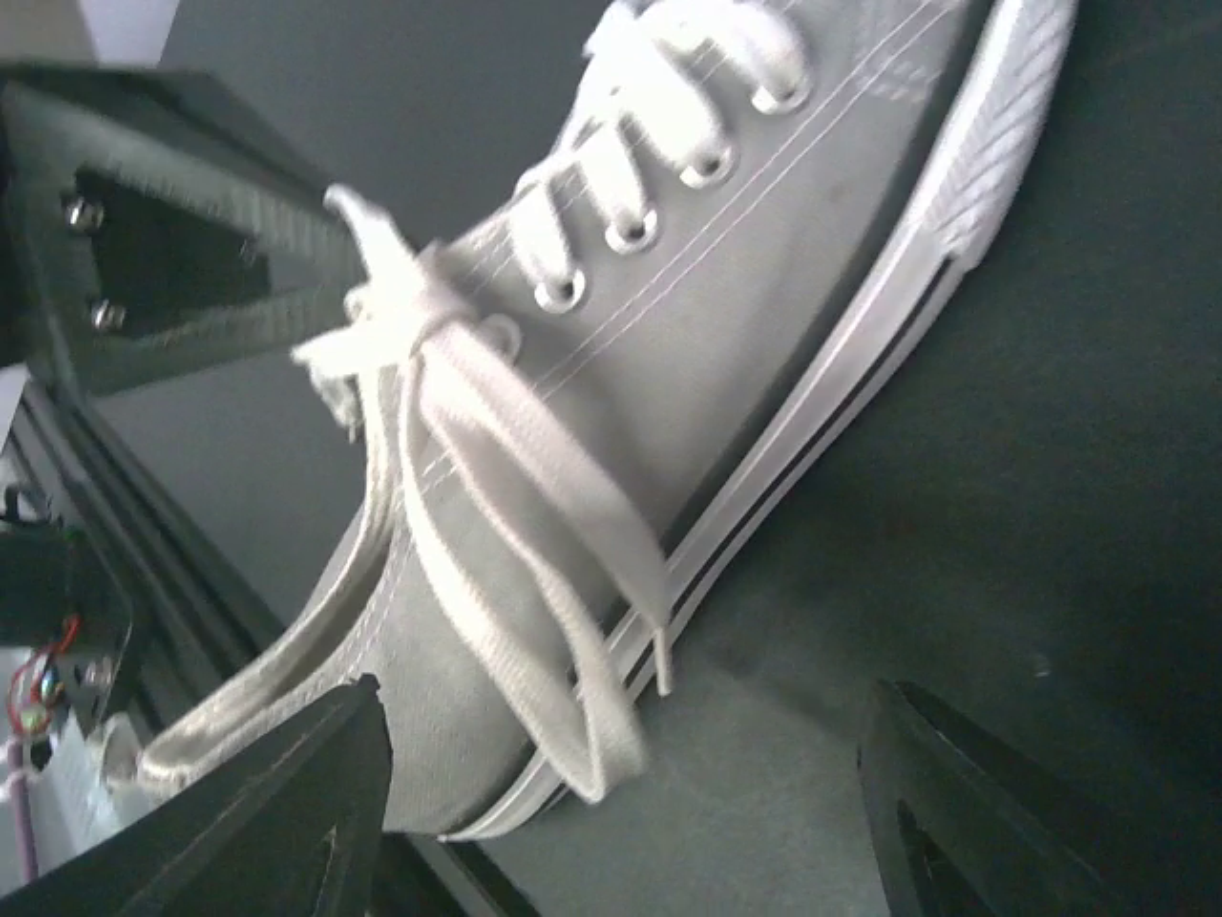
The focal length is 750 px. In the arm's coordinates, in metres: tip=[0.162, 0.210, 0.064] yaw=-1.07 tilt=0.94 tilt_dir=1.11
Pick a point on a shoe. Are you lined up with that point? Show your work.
Shoe: pixel (587, 386)
Spot straight below the gripper: (828, 703)
Gap right in the image ~ -0.021 m
Gap up in the image ~ 0.056 m
Image right, in the arm's axes = (cos(yaw), sin(yaw)) = (cos(-1.07), sin(-1.07)) = (0.480, -0.877)
Image up, in the arm's axes = (-sin(yaw), cos(yaw)) = (0.877, 0.480)
Move = gap right * image right + gap up * image up = -0.021 * (0.480, -0.877) + 0.056 * (0.877, 0.480) = (0.039, 0.045) m
New position = tip + move = (0.162, 0.210) + (0.039, 0.045) = (0.201, 0.255) m
Distance to move = sqrt(0.039**2 + 0.045**2) = 0.060 m
Lined up (within 0.02 m)? 0.060 >= 0.02, so no
